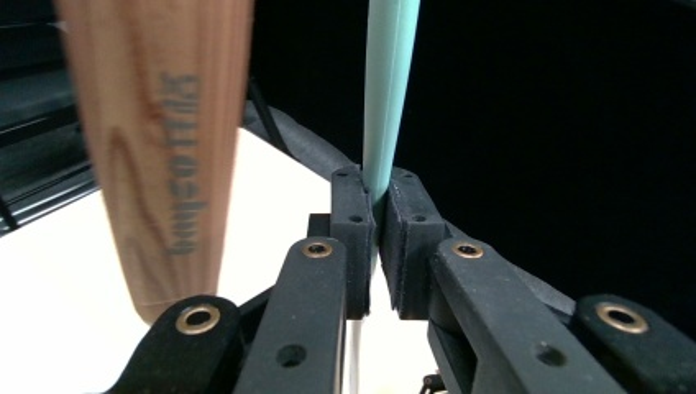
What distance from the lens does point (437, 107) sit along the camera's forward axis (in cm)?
120.8

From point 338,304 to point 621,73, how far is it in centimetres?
114.3

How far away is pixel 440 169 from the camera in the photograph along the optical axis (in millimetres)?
1320

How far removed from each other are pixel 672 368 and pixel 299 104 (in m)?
1.624

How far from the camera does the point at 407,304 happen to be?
0.289ft

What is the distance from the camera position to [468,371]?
0.069 metres

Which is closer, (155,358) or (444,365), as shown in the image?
(155,358)

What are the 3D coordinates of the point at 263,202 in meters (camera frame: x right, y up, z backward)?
(-0.125, -0.010, -0.538)

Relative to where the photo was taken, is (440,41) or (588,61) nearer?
(588,61)

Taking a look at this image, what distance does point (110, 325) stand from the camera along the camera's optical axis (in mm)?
359

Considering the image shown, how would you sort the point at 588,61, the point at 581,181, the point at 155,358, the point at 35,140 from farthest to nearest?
the point at 35,140, the point at 581,181, the point at 588,61, the point at 155,358

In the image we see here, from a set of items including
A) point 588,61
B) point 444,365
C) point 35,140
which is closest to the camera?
point 444,365

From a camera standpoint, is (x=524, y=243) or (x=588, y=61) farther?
(x=524, y=243)

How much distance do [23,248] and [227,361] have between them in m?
0.474

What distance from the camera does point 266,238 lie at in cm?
49.1

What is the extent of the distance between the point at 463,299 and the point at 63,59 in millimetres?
1231

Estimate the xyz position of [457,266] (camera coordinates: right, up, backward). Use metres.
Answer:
(0.022, -0.014, -0.070)

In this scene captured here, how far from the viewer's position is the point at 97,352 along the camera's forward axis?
340 millimetres

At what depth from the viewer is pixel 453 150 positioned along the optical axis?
1.252 metres

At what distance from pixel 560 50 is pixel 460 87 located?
0.285 m

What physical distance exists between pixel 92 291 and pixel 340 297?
42.4 cm

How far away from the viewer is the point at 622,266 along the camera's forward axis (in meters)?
1.140

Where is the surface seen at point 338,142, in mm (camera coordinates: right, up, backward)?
(-32, 240, -1581)
